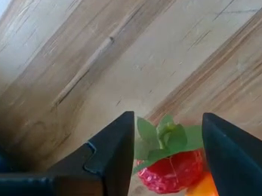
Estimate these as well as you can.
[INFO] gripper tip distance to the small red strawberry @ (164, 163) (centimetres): 2
